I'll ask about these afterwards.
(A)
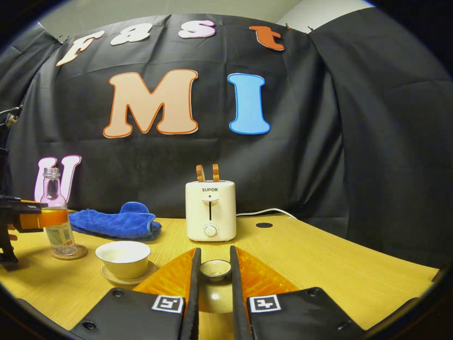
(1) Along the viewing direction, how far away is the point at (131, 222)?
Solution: 42.1 centimeters.
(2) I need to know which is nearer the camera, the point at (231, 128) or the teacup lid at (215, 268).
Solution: The teacup lid at (215, 268).
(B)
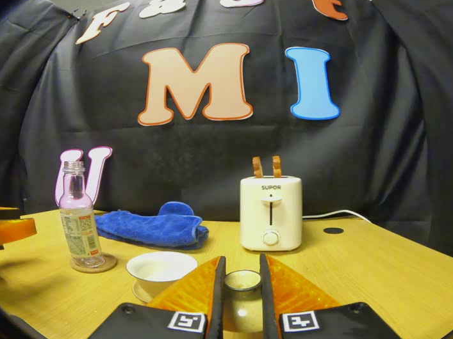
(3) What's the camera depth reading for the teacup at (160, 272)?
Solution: 23.2 centimeters.
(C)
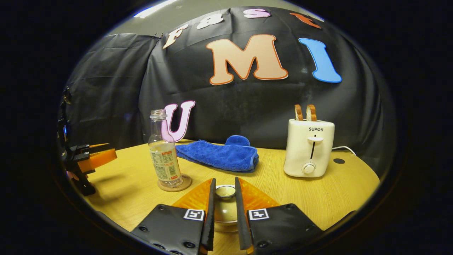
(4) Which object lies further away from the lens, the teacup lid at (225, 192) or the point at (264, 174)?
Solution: The point at (264, 174).
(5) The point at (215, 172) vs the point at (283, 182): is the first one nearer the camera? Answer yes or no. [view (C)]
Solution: No.
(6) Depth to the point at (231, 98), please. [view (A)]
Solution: 64.8 centimeters.
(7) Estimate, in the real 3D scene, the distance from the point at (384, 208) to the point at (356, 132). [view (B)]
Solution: 32.8 centimeters.
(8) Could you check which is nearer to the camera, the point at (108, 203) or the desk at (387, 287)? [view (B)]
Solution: The desk at (387, 287).
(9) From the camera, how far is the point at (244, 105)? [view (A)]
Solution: 65.4 centimeters.
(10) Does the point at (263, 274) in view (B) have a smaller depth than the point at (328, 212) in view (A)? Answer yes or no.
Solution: Yes.
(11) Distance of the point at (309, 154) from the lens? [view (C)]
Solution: 22.1 centimeters.
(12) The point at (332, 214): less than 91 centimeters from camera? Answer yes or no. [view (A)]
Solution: Yes.
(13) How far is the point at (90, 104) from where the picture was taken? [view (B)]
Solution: 68.7 centimeters.
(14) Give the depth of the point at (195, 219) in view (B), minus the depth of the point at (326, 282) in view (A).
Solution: 29.6 centimeters.
